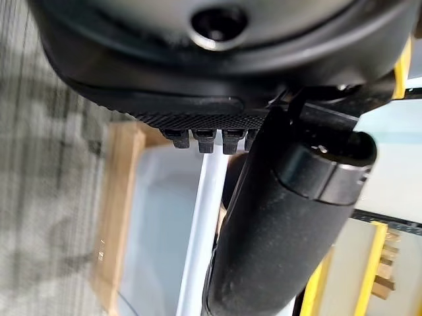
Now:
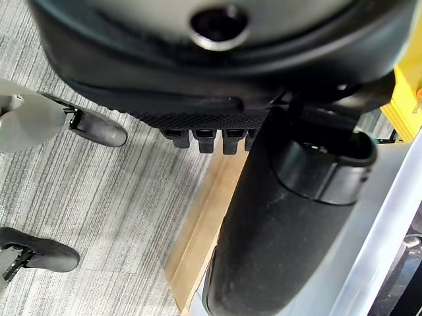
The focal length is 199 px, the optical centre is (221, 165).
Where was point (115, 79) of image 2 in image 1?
on the gripper
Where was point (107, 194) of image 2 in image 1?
out of view
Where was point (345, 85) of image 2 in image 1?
on the gripper
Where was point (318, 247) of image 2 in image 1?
on the gripper
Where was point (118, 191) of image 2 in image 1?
out of view
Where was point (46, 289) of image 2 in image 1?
out of view
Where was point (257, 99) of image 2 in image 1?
on the gripper
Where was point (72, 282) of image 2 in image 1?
out of view
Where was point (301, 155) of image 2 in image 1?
on the gripper
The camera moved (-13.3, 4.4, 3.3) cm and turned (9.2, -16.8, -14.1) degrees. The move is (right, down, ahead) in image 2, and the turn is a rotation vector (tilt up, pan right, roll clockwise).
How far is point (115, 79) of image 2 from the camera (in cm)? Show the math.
In image 1: it moves with the camera, so can't triangulate
Estimated depth ~ 5.6 cm
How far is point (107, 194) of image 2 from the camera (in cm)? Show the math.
In image 1: out of view, so can't triangulate
Estimated depth ~ 53.1 cm
